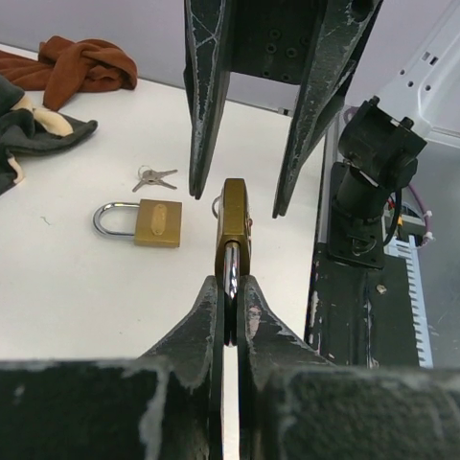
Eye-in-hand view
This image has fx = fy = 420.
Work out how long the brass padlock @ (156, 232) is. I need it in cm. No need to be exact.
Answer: 10
